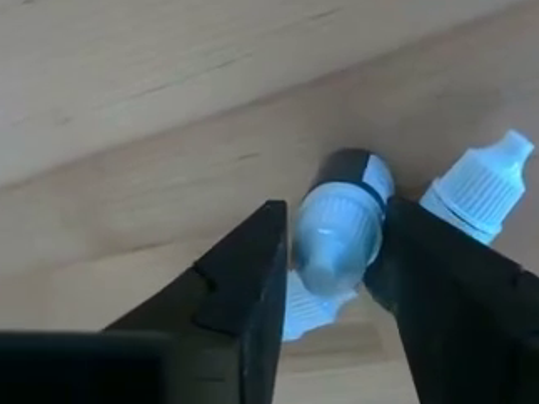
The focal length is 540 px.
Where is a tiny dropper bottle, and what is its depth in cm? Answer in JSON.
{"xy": [336, 232], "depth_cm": 10.0}
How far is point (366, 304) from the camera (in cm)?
14.4
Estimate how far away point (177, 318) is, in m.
0.060
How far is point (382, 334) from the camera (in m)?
0.145
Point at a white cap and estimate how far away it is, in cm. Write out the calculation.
Position in the image: (478, 184)
Edge pixels: (457, 161), (520, 199)
Apparent size = √((520 - 457)² + (199 - 161)²) = 74 px
True size ≈ 1.5 cm
Depth = focal length · true size / apparent size = 540 · 1.5 / 74 = 10.9 cm
